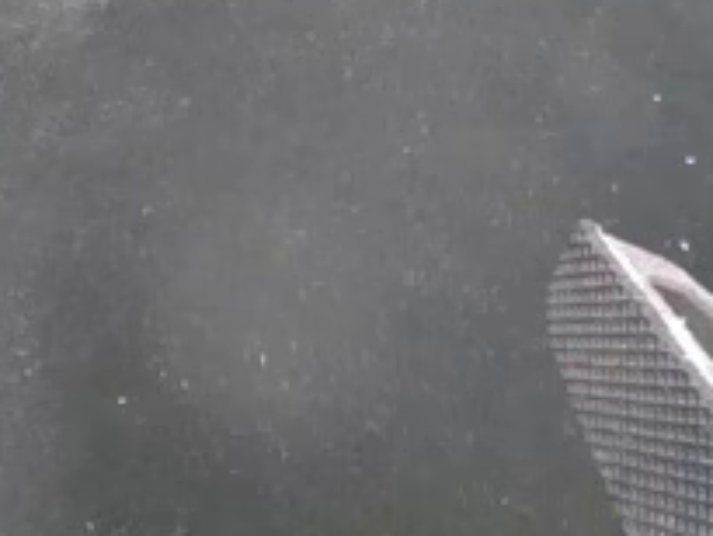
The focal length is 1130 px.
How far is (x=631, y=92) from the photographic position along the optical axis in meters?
0.258

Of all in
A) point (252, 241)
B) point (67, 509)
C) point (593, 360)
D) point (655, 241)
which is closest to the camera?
point (593, 360)

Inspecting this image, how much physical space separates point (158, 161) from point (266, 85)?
0.029 metres

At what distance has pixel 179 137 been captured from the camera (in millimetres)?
226

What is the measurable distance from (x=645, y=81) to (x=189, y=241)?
0.344 ft

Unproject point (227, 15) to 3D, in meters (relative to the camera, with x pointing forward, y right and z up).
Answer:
(0.241, -0.027, 0.053)

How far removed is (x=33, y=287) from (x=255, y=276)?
0.042 m

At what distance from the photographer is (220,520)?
0.197m

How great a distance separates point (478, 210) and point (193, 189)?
0.185 feet

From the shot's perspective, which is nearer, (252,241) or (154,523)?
(154,523)

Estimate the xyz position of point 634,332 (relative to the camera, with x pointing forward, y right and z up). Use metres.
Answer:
(0.126, 0.027, -0.007)

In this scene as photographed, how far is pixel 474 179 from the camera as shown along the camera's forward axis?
0.784 feet

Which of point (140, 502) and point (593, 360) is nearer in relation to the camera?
point (593, 360)

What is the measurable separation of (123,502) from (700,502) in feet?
0.354

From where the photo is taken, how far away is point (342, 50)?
244 millimetres

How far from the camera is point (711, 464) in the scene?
4.42 inches

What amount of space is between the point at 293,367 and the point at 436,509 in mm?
35

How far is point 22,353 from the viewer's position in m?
0.198

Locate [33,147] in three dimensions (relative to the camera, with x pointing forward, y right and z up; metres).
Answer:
(0.216, -0.063, 0.024)

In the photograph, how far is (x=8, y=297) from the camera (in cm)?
20.2

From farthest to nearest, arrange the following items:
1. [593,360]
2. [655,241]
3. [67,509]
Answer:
[655,241]
[67,509]
[593,360]

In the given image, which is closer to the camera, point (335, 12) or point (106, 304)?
point (106, 304)

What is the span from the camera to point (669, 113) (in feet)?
0.847
